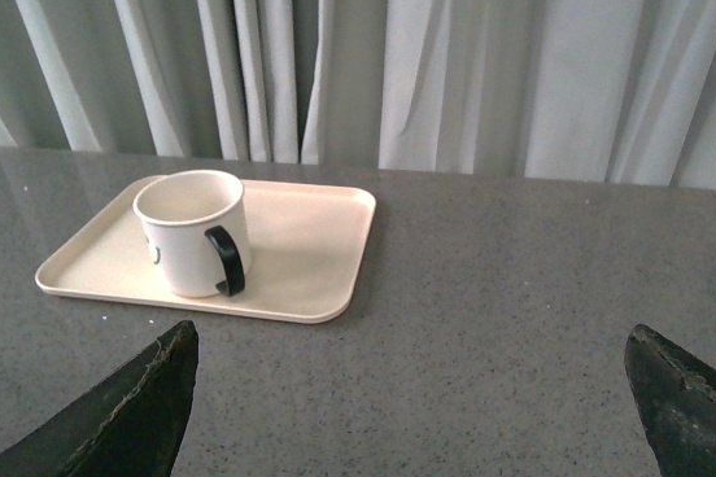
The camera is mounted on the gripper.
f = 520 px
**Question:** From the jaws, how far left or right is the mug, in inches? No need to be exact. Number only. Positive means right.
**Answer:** -5

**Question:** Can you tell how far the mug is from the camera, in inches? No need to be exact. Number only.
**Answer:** 17

